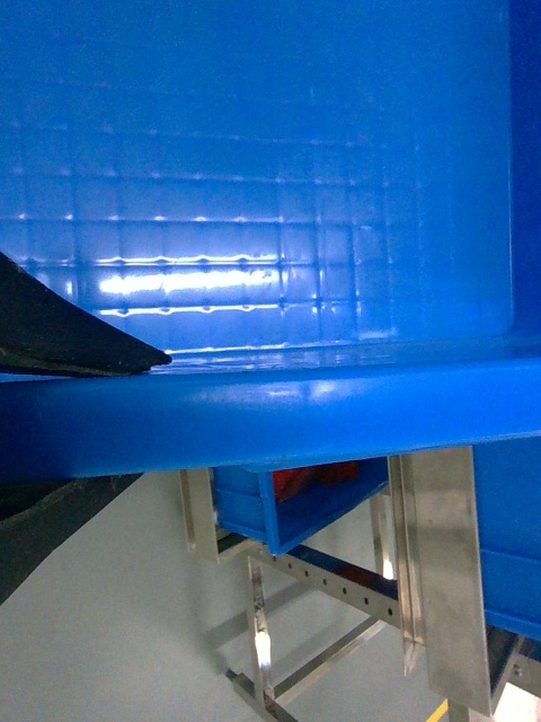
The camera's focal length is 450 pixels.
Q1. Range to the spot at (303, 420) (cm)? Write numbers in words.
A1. eight centimetres

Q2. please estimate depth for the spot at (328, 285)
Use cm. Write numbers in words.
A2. twenty-five centimetres

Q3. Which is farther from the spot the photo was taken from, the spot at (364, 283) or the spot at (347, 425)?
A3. the spot at (364, 283)

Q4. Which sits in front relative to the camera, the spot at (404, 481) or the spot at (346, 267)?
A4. the spot at (346, 267)

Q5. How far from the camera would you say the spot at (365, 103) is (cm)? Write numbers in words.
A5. twenty-five centimetres

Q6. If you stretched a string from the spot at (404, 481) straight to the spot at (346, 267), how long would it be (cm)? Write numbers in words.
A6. forty-one centimetres

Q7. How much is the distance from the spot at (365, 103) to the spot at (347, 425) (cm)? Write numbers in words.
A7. twenty-four centimetres

